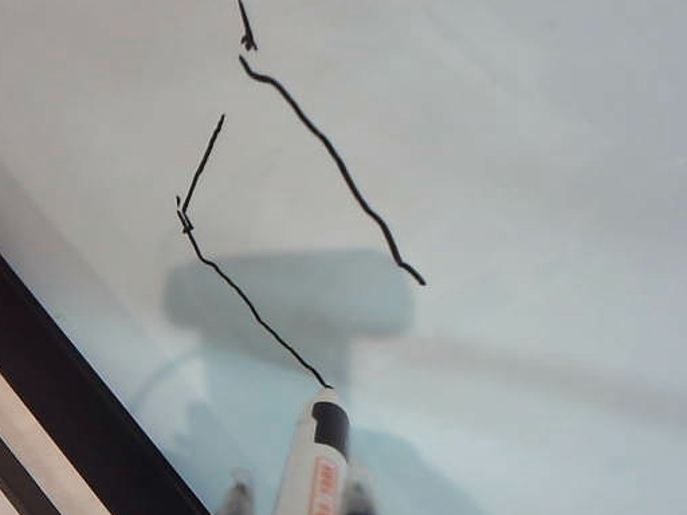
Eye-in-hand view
Please compare pixel (x=348, y=382) and pixel (x=428, y=301) and say which is nearer to the camera.

pixel (x=428, y=301)

Depth-wise, which is further back, pixel (x=487, y=419) or pixel (x=251, y=313)?

pixel (x=251, y=313)

Check which of pixel (x=624, y=120) and pixel (x=346, y=223) is farther from the camera.

pixel (x=346, y=223)

What distance is pixel (x=240, y=7) from the camera at (cm)? Number only.

16

Tell me how far it is between pixel (x=624, y=120) and pixel (x=346, y=223). I need it in cm. Number only.

8

